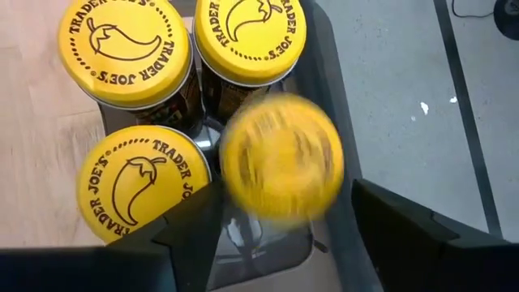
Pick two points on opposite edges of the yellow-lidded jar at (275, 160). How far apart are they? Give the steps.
Real size ≈ 4.9 cm
Edges: (221, 171), (341, 147)
Size in pixels = √((341 − 221)² + (171 − 147)²) = 122 px
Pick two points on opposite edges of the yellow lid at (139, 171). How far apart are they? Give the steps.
Real size ≈ 4.4 cm
Edges: (81, 209), (190, 139)
Size in pixels = √((190 − 81)² + (209 − 139)²) = 130 px
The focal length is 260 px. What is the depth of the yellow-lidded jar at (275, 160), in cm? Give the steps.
Distance from the camera = focal length × real size ÷ size in pixels = 260 × 4.9 ÷ 122 = 10.4 cm
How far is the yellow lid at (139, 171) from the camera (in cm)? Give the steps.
Distance from the camera = focal length × real size ÷ size in pixels = 260 × 4.4 ÷ 130 = 8.8 cm
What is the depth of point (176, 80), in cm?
10.3
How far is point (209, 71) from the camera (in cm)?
11.3
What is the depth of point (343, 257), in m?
0.219
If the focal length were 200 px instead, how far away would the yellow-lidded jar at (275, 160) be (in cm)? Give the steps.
Distance from the camera = focal length × real size ÷ size in pixels = 200 × 4.9 ÷ 122 = 8.0 cm
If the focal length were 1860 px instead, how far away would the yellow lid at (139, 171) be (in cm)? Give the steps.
Distance from the camera = focal length × real size ÷ size in pixels = 1860 × 4.4 ÷ 130 = 63.0 cm
